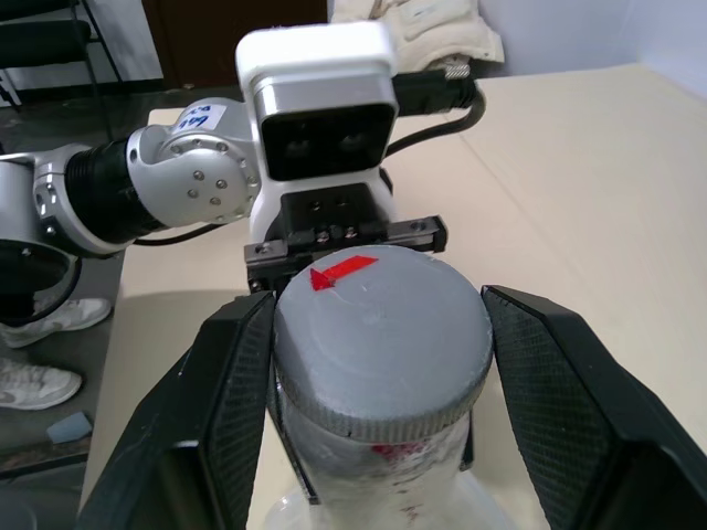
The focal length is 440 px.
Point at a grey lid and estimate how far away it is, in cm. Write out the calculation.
Pixel: (383, 352)
Edges: (275, 344), (491, 344)
Span in the image = 491 − 275 = 216 px
Actual span ≈ 4.6 cm
Depth = focal length × actual span / span in the image = 440 × 4.6 / 216 = 9.4 cm
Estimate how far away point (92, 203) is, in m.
0.226
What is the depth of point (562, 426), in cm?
6.8
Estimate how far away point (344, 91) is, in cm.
12.2
